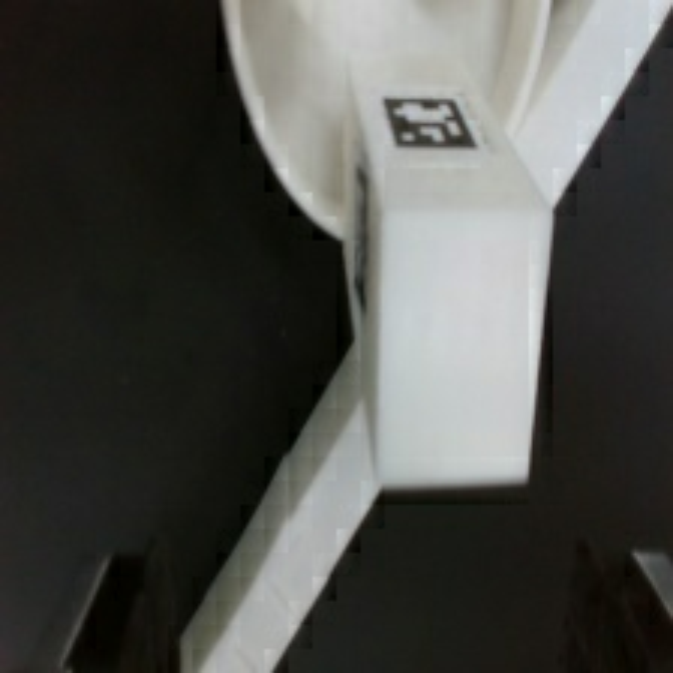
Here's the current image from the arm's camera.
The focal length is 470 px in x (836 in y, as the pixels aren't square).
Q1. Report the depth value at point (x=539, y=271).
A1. 10 centimetres.

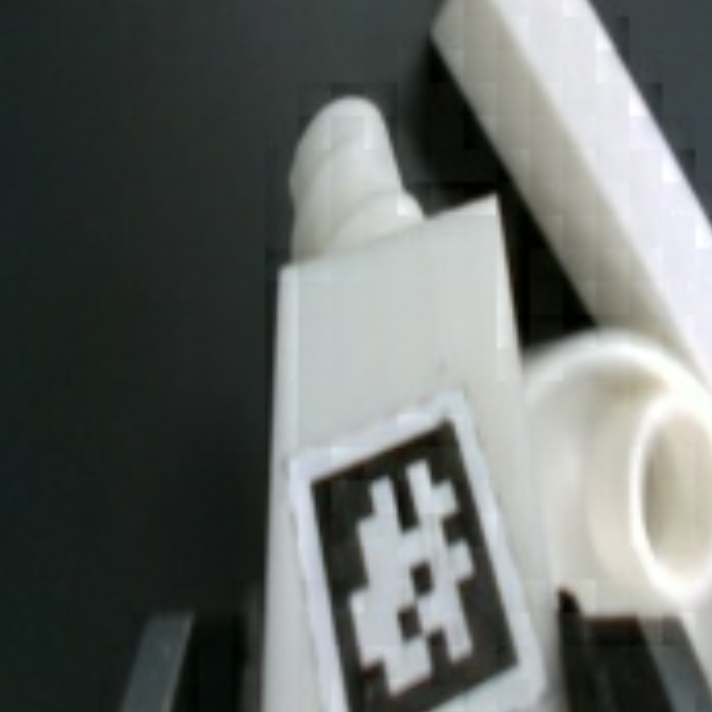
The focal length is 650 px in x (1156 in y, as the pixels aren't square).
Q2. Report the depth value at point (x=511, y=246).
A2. 19 centimetres.

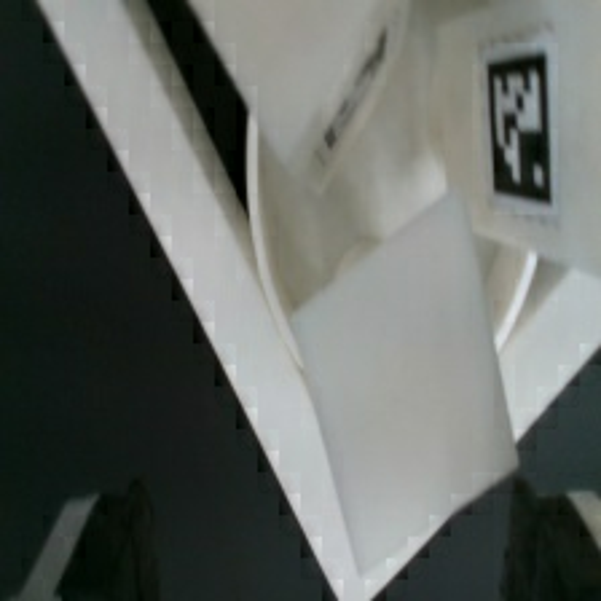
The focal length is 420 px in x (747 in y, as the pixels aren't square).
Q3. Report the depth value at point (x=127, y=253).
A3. 17 centimetres.

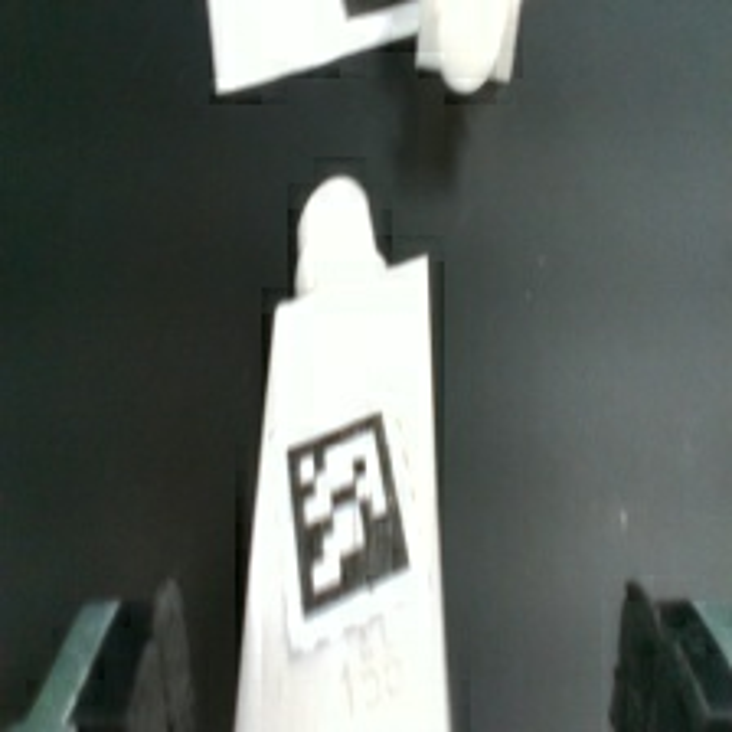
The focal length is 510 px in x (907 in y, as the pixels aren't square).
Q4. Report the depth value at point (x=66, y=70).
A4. 20 centimetres.

